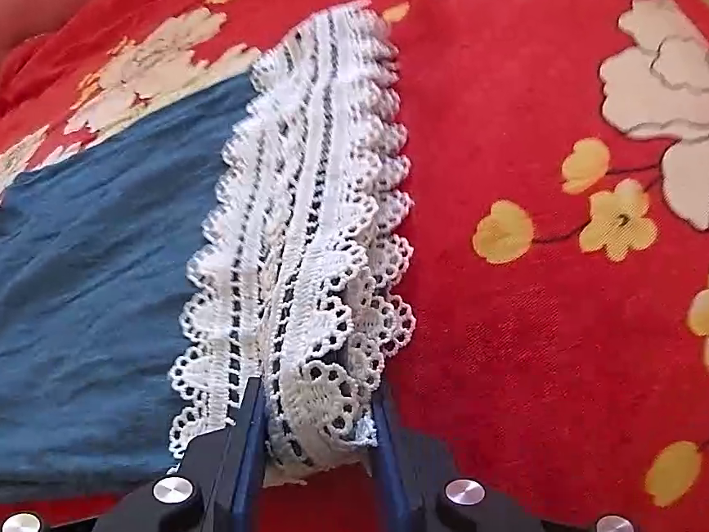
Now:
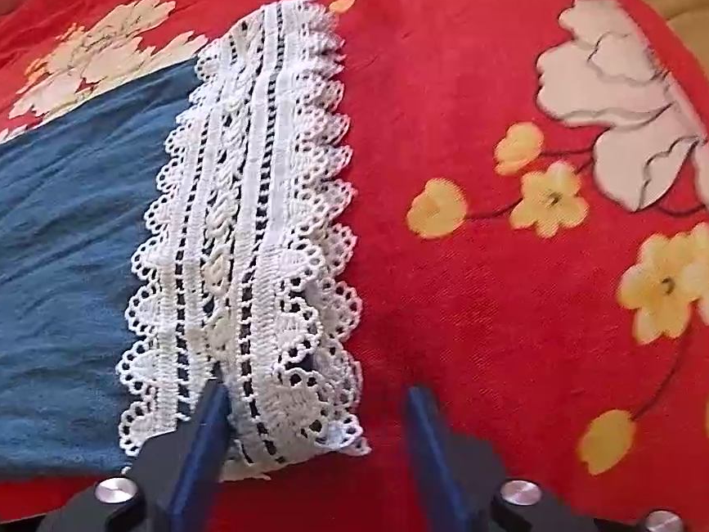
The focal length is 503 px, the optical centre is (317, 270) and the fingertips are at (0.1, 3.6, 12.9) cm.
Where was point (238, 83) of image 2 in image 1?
[294, 92]
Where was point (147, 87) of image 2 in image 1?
[203, 103]
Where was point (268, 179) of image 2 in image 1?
[323, 185]
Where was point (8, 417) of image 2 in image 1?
[61, 428]
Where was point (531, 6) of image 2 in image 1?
[588, 9]
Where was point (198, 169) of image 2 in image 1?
[256, 178]
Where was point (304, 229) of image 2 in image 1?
[351, 231]
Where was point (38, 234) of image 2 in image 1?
[98, 256]
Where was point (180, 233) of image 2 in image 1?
[238, 242]
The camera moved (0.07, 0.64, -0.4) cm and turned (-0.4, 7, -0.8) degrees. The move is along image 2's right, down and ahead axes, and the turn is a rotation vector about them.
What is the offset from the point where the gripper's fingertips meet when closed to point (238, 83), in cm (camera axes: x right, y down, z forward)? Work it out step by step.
Same point in image 1: (294, 92)
Lens distortion: small
Corrected for the turn = (294, 92) rotated by (0.4, -7, 0.8) degrees = (234, 85)
Disparity in x = 234 - 238 = -4 px, too small to triangulate
Estimated depth: about 19.7 cm
Right of the camera: about -3.3 cm
Down from the camera: about -7.8 cm
Offset = (right, down, depth) - fingertips = (-3.3, -7.8, 19.7) - (0.1, 3.6, 12.9) = (-3.4, -11.4, 6.8) cm
Would the fingertips close on that exact spot? no
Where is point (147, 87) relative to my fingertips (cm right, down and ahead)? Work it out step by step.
Same point in image 1: (203, 103)
Lens distortion: too large to triangulate
Estimated depth: about 23.6 cm
Right of the camera: about -8.7 cm
Down from the camera: about -9.4 cm
Offset = (right, down, depth) - fingertips = (-8.7, -9.4, 23.6) - (0.1, 3.6, 12.9) = (-8.8, -13.0, 10.7) cm
Would the fingertips close on that exact spot? no
